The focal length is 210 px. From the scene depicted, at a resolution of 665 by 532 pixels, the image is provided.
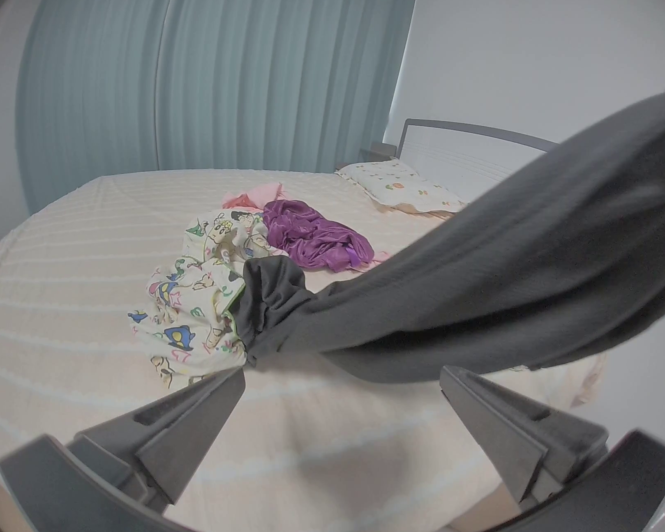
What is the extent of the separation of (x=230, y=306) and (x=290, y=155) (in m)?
1.534

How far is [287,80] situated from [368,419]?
5.707 ft

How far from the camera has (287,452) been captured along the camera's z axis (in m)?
0.162

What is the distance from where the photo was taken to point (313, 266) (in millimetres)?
410

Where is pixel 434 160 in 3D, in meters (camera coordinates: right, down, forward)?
(0.549, -0.574, 1.017)

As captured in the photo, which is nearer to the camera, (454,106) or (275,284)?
(275,284)

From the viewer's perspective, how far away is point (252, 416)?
18.7cm

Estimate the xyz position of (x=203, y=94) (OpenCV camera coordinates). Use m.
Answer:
(-0.858, -1.126, 1.042)

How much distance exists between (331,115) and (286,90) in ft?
1.234

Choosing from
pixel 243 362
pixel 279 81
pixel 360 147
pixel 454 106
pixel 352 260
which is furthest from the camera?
pixel 360 147

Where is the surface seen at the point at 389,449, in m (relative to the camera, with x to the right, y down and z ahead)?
(0.058, 0.190, 0.174)

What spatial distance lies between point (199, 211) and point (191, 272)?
16.25 inches

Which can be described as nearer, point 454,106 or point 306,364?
point 306,364

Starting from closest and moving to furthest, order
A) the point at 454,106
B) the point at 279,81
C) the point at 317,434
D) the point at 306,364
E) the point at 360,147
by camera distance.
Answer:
the point at 317,434 → the point at 306,364 → the point at 454,106 → the point at 279,81 → the point at 360,147

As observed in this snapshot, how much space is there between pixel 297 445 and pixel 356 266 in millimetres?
327

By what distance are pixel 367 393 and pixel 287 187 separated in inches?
33.26

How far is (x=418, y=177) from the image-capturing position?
101.9 centimetres

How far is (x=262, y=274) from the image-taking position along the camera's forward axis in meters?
0.224

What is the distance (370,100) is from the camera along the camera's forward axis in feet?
4.480

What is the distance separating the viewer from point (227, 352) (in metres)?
0.216

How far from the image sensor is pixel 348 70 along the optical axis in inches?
46.85

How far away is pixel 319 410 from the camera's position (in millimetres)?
204

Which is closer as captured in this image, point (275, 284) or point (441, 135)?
point (275, 284)
